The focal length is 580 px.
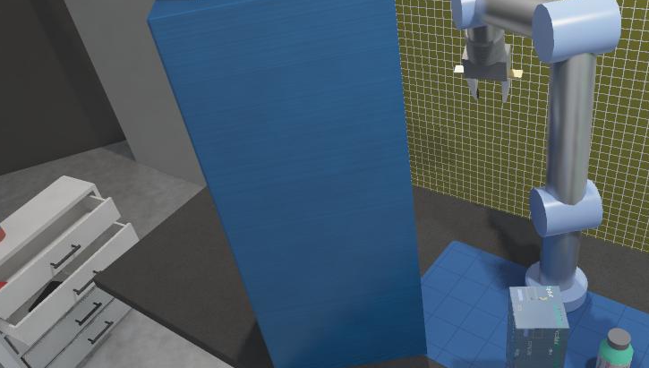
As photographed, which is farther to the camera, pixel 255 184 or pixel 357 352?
pixel 357 352

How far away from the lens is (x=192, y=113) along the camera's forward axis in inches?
26.43

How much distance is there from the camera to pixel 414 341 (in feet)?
3.12

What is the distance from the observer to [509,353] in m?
0.83

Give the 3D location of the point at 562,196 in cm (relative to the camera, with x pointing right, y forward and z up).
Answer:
(35.6, 87.0, -1.9)

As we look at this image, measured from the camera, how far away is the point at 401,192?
2.501 feet

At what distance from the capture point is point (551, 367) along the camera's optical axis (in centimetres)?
78.0

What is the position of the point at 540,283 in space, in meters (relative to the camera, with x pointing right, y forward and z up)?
(0.374, 1.006, -0.172)

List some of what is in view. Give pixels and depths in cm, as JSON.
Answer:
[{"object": "bottle", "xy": [614, 358], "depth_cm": 83.6}, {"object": "box", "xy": [535, 347], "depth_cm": 75.8}]

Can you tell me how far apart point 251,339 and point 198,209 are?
43.5 cm

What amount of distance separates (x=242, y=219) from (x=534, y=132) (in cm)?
91.2

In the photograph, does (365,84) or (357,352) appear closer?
(365,84)

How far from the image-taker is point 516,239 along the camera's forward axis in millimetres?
1147

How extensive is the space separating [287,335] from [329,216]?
0.25m

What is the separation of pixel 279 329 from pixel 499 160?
2.845 feet

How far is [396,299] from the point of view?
0.89m

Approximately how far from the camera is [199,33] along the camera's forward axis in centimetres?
61.6
